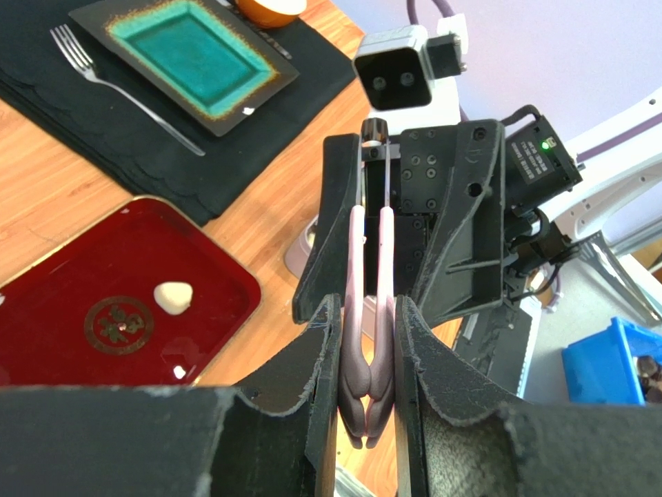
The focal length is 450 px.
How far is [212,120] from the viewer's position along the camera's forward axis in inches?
21.69

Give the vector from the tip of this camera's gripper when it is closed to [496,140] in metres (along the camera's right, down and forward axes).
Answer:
(0.072, -0.076, 0.075)

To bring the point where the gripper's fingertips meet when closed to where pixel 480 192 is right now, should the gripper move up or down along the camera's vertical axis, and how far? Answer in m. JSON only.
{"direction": "up", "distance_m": 0.049}

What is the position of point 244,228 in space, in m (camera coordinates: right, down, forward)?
(-0.098, -0.023, 0.530)

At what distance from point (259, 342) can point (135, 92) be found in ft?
1.066

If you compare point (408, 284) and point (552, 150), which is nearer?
point (408, 284)

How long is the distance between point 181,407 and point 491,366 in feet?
2.073

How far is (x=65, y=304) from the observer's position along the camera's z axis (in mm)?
406

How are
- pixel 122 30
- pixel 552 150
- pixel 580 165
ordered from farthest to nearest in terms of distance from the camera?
pixel 122 30, pixel 580 165, pixel 552 150

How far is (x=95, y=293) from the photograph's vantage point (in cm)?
42.1

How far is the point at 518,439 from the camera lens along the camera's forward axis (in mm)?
30

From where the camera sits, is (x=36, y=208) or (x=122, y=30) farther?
(x=122, y=30)

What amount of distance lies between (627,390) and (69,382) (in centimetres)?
63.4

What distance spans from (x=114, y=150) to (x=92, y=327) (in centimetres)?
19.2

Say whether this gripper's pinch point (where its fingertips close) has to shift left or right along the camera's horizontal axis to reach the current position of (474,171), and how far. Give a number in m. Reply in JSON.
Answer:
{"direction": "right", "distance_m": 0.060}

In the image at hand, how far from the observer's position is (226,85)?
602mm

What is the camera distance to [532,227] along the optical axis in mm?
426

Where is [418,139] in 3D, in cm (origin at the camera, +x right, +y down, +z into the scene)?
(5.1, -6.3, 25.7)

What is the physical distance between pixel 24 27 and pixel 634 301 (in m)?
1.070

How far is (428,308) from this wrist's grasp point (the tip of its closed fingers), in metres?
0.050

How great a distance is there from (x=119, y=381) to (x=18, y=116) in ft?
0.941

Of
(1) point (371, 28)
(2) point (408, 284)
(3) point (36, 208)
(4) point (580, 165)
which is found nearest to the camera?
(2) point (408, 284)

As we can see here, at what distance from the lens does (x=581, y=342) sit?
655 millimetres

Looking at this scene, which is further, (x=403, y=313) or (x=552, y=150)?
(x=552, y=150)

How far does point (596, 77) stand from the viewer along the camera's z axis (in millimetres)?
756

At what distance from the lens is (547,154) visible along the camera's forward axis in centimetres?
30.0

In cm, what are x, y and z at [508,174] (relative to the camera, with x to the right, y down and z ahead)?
(12.7, -5.2, 30.9)
